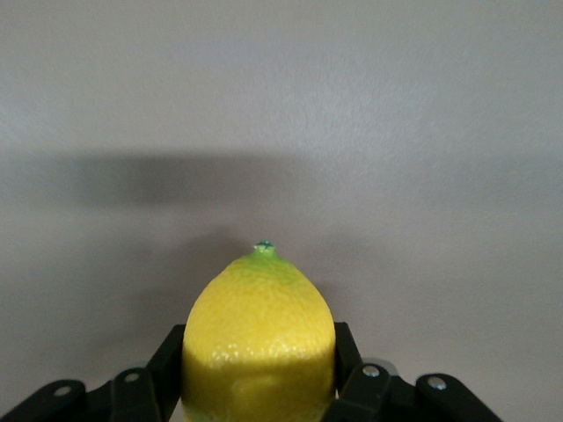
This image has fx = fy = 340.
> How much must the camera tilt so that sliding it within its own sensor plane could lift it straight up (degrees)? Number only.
81
